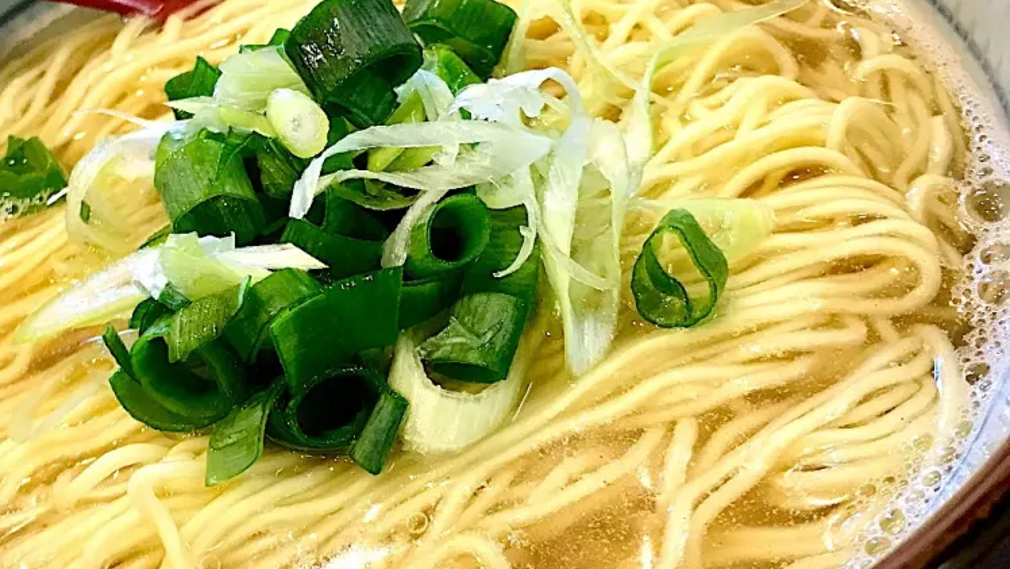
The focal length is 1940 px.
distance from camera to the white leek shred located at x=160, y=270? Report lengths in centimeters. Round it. 27 centimeters
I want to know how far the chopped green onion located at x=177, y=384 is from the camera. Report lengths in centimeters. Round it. 26 centimeters
